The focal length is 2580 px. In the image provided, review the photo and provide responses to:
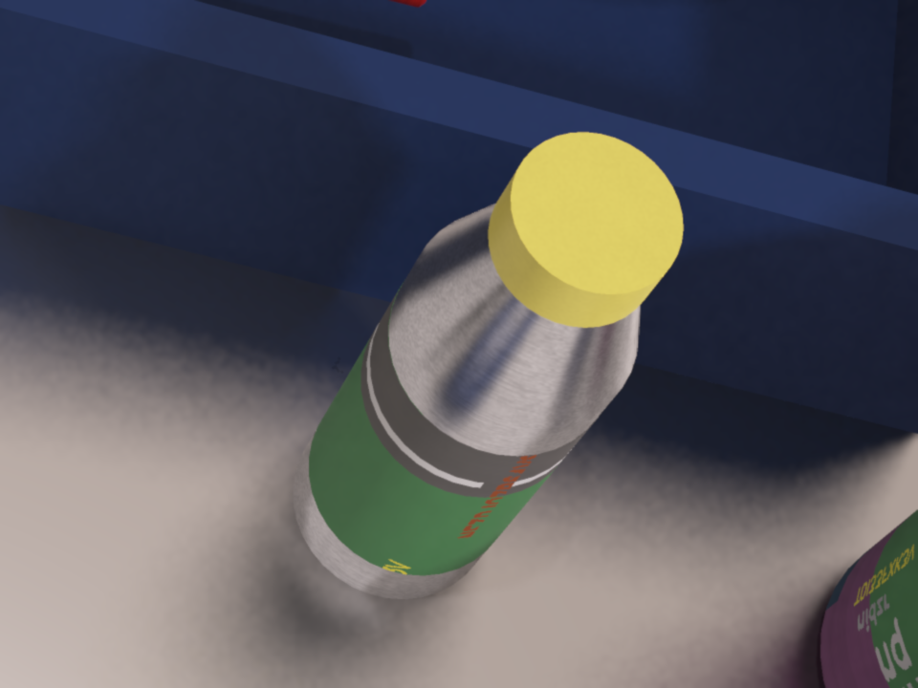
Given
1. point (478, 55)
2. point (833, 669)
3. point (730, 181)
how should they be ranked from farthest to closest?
1. point (478, 55)
2. point (833, 669)
3. point (730, 181)

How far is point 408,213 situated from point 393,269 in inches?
0.98

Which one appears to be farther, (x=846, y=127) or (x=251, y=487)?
(x=846, y=127)

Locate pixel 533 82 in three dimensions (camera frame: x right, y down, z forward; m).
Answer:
(0.017, -0.060, 0.591)

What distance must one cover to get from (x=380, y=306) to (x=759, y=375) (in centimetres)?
8.5

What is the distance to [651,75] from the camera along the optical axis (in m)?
0.601

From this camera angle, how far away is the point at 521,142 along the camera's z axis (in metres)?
0.497

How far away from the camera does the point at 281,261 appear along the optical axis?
0.551 m

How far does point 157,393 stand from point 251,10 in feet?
0.315

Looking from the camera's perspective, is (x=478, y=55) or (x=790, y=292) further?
(x=478, y=55)

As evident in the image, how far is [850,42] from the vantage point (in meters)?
0.622

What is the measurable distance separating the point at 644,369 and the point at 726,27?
0.094 m

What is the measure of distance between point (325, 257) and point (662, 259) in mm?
137

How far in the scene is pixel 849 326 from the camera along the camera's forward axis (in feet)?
1.784

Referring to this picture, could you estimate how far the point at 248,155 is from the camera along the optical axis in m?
0.513

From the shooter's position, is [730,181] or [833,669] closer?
[730,181]

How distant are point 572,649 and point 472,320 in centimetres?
12.1

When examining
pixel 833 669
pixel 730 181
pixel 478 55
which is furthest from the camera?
pixel 478 55

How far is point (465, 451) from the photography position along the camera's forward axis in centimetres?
46.4

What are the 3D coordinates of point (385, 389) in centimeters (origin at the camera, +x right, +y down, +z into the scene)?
(-1.3, 0.8, 47.0)

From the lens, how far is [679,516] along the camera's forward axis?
0.559 meters

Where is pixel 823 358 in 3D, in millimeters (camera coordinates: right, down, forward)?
(79, 3, 558)

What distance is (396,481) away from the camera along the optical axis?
0.485 meters
